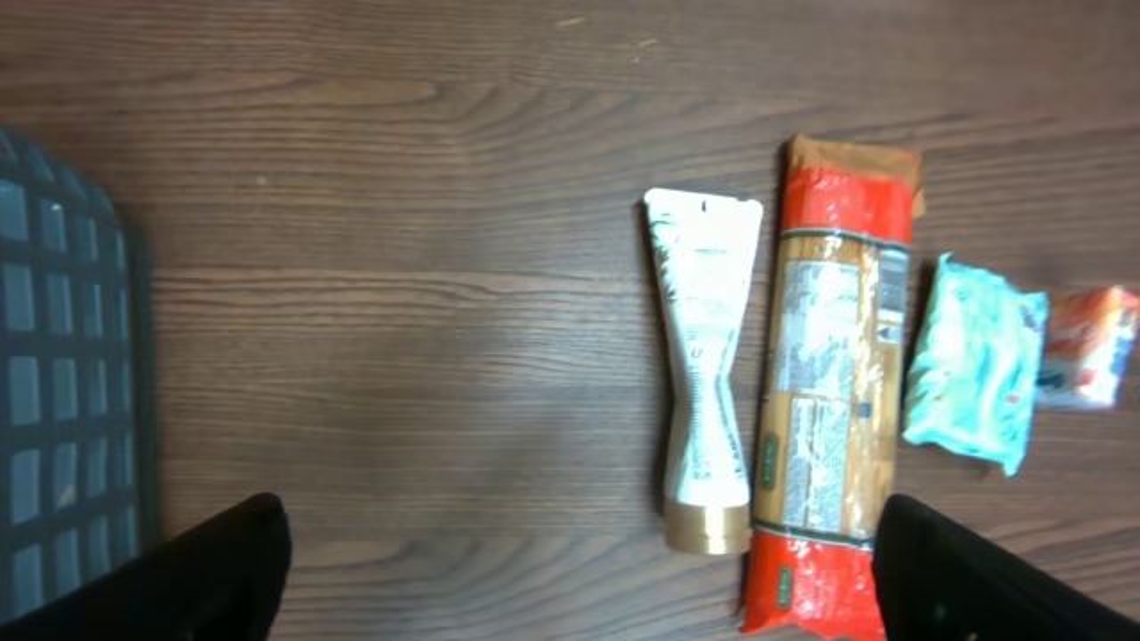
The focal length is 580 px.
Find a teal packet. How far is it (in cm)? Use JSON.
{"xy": [971, 364], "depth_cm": 36.3}
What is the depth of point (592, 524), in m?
0.356
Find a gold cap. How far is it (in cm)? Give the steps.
Pixel: (708, 529)
Edge pixels: (667, 526), (747, 532)
Size in pixels = sqrt((747 - 667)^2 + (532 - 526)^2) = 80 px
Physical size ≈ 4.3 cm
Depth = focal length * physical size / size in pixels = 580 * 4.3 / 80 = 31.2 cm
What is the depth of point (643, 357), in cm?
36.8
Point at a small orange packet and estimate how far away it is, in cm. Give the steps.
Pixel: (1096, 344)
Edge pixels: (1080, 409), (1098, 289)
Size in pixels = sqrt((1098 - 1080)^2 + (409 - 289)^2) = 121 px
Physical size ≈ 7.6 cm
Depth = focal length * physical size / size in pixels = 580 * 7.6 / 121 = 36.4 cm
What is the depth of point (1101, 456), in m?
0.395
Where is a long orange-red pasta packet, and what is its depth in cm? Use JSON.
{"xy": [829, 376], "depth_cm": 34.3}
